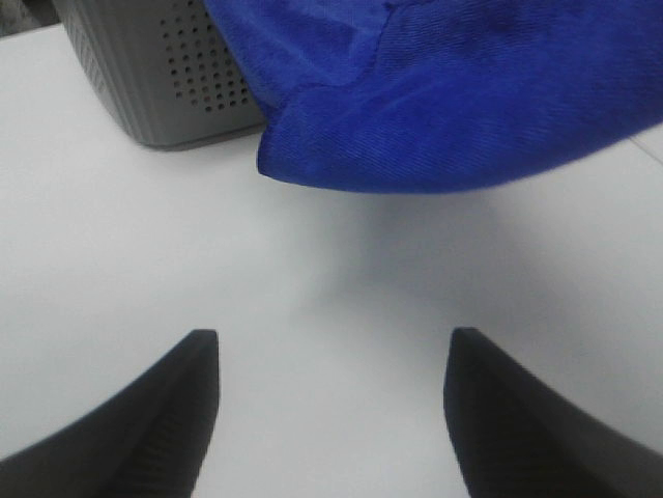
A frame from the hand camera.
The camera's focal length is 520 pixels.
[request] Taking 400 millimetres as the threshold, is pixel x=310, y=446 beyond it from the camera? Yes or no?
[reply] No
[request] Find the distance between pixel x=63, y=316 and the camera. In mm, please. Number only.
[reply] 342
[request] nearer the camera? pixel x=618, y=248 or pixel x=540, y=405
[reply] pixel x=540, y=405
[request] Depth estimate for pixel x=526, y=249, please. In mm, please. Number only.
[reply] 401
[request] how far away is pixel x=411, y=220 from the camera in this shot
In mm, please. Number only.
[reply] 410
